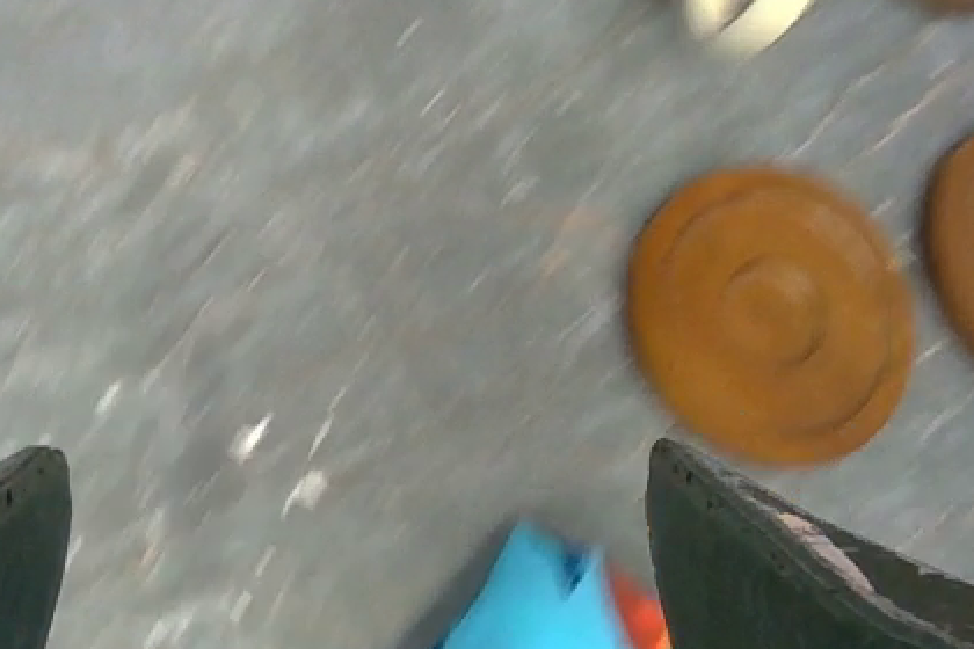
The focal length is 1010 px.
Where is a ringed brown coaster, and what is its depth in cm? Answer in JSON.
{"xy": [771, 295], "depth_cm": 35.7}
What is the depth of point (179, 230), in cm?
32.8
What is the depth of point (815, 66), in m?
0.39
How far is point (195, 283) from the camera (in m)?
0.33
